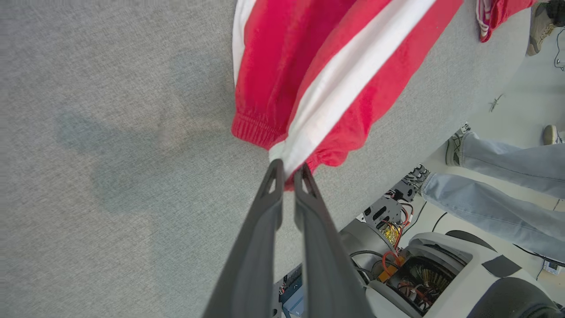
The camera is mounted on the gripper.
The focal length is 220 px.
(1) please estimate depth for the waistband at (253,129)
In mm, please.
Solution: 192 millimetres
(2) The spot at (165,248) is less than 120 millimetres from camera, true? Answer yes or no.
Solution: no
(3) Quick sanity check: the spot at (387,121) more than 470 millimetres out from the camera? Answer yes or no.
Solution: no
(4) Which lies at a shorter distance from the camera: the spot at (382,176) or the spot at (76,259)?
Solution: the spot at (76,259)
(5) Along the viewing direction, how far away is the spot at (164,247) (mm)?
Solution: 195 millimetres
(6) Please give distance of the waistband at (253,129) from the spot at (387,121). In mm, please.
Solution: 193 millimetres
